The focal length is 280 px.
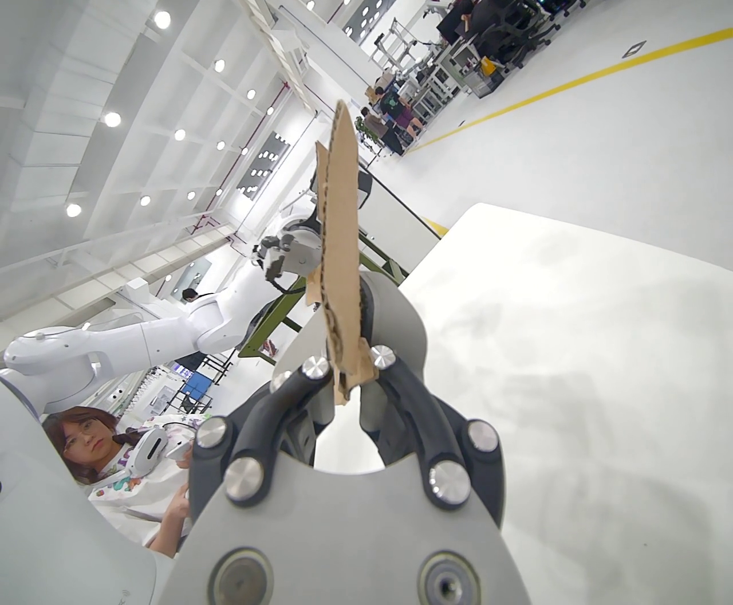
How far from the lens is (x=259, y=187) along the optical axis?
650.2cm

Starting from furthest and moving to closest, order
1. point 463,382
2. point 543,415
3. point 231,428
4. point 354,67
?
1. point 354,67
2. point 463,382
3. point 543,415
4. point 231,428

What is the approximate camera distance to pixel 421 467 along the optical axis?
62 mm

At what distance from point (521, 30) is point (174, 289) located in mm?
7327

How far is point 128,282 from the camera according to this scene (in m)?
4.958

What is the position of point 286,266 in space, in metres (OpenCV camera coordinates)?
(-0.083, -0.021, 0.304)

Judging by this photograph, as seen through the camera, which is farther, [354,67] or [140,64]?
[354,67]

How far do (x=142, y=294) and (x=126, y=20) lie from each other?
4.207m

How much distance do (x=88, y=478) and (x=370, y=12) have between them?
7.604 metres

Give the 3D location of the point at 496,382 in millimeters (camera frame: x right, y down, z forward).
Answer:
(157, 113, 310)

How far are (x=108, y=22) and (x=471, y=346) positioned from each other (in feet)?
16.909

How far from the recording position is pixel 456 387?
1.156 feet

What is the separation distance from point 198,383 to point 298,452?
604.5cm

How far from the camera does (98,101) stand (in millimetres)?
3391

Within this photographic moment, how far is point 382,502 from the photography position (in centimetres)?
5.7

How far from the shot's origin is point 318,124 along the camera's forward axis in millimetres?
6203

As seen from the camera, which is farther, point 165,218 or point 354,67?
point 165,218

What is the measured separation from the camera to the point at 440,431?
0.067 meters

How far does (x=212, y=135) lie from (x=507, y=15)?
5660mm

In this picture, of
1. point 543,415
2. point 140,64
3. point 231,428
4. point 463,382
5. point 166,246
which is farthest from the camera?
point 166,246

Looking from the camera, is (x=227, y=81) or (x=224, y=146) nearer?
(x=227, y=81)

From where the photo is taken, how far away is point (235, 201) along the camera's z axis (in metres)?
6.574

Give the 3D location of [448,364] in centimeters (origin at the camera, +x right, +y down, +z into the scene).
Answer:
(12.5, 11.3, 38.7)
